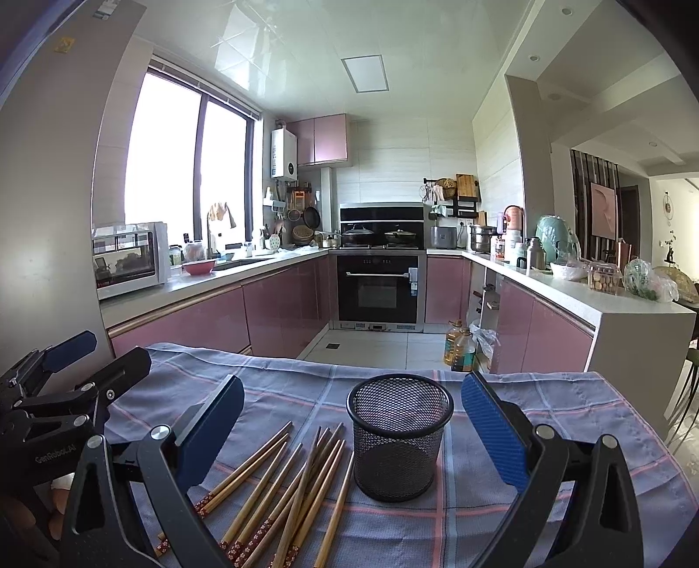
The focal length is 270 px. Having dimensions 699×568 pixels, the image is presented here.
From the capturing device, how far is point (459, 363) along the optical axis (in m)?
1.70

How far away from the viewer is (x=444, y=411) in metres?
0.20

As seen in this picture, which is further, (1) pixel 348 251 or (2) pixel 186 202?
(1) pixel 348 251

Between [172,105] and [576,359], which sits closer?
[576,359]

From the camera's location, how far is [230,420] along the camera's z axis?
9.1 centimetres

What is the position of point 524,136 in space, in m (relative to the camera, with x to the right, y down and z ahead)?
(1.176, -1.129, 1.275)

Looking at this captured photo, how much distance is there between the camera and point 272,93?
1758 millimetres

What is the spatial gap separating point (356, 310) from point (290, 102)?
2.16 m

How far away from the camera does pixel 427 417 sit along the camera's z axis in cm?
22.0

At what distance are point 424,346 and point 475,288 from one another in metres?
0.65

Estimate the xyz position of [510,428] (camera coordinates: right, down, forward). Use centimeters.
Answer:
(5.0, 4.0, 6.7)

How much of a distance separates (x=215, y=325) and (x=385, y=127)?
2.75m

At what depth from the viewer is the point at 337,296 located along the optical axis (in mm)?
2567

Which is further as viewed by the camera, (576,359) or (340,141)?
(340,141)

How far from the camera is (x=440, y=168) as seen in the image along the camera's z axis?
2.55m

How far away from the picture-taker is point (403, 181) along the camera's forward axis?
105.39 inches

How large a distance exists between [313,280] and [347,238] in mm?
638
